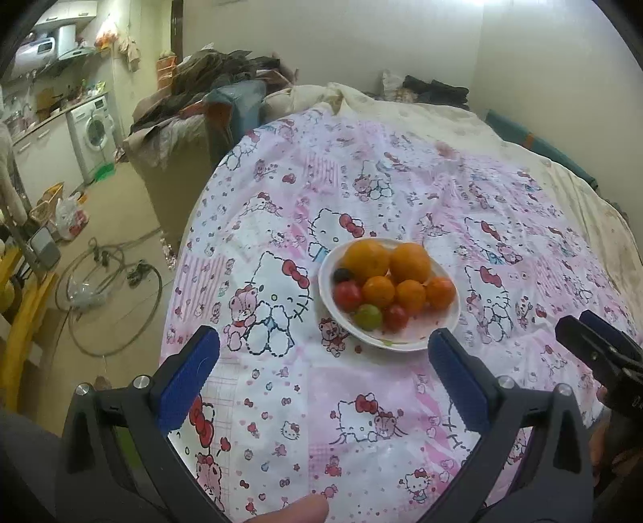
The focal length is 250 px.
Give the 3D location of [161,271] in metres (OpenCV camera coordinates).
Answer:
(-0.697, 0.059, 0.907)

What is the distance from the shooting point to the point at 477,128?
3.325 feet

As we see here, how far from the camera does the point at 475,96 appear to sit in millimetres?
1276

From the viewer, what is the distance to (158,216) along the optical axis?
2.664ft

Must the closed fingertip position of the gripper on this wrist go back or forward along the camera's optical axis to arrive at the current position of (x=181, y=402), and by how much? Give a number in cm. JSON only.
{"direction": "back", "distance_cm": 6.4}

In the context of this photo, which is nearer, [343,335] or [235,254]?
[343,335]

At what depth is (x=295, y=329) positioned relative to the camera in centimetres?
27.2

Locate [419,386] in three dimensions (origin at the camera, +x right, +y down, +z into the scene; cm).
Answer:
(10.9, 14.4, 23.7)

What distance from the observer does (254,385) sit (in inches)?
8.28

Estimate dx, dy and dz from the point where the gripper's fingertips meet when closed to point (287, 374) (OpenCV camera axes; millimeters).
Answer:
(-36, 84, 100)

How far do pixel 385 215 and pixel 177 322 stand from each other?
381mm

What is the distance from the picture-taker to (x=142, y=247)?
3.270 ft

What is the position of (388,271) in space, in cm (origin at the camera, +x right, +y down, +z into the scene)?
(9.2, 1.9, 34.0)

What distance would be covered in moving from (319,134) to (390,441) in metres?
0.701

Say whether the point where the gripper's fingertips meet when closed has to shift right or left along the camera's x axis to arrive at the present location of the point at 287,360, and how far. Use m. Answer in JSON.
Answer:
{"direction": "left", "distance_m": 0.036}

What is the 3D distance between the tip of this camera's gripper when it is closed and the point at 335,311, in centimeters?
15.2

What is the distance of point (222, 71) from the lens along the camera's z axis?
0.618 m

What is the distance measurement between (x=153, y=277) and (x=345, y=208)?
2.951 ft

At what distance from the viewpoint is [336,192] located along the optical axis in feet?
1.598

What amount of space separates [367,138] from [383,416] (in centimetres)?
67.4

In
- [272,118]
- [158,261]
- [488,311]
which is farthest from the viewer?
[158,261]

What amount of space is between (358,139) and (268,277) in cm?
49.6

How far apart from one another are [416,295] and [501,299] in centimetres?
17.1

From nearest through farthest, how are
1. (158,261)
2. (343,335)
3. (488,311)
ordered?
1. (343,335)
2. (488,311)
3. (158,261)

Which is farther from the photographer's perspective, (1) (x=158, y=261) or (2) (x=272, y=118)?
(1) (x=158, y=261)

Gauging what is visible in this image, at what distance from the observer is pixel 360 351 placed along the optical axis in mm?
267

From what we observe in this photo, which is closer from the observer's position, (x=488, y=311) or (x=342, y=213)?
(x=488, y=311)
